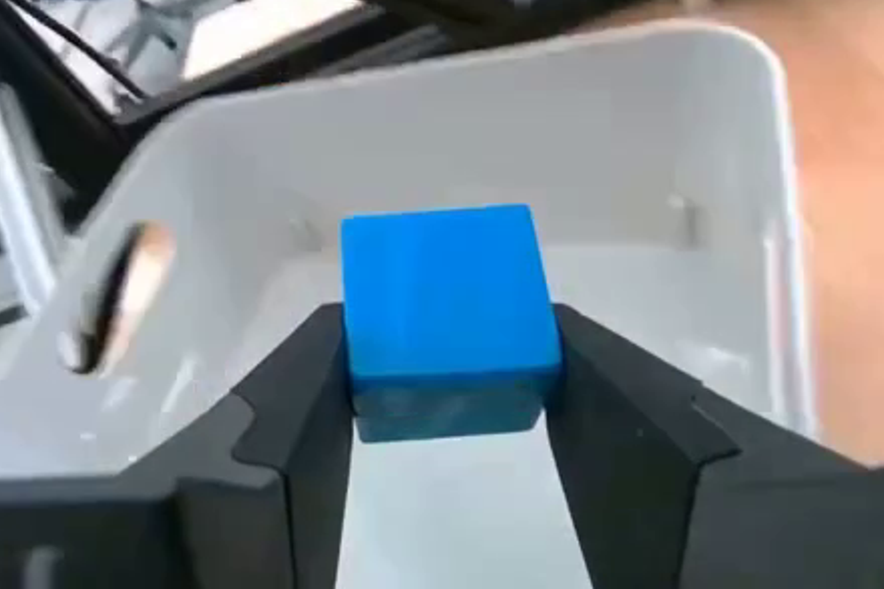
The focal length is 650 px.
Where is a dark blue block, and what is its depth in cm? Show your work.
Pixel: (451, 318)
Endpoints: (443, 212), (459, 434)
Span in the image = √((459 - 443)² + (434 - 212)²) = 223 px
Actual span ≈ 3.4 cm
Distance = focal length × actual span / span in the image = 650 × 3.4 / 223 = 9.9 cm
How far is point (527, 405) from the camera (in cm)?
9.2
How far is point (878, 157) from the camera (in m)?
0.20
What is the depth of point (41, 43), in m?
0.31
